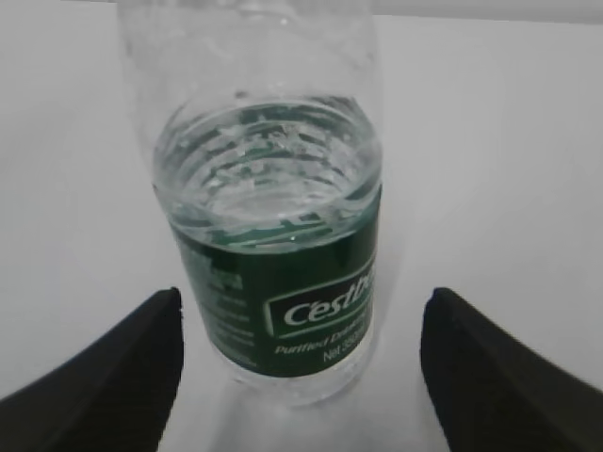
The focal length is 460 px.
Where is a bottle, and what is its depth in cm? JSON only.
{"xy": [250, 225], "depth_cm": 10.5}
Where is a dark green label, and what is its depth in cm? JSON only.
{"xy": [285, 314], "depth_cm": 11.9}
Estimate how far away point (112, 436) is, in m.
0.080
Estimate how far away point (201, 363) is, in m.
0.177
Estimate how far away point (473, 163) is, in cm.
25.1
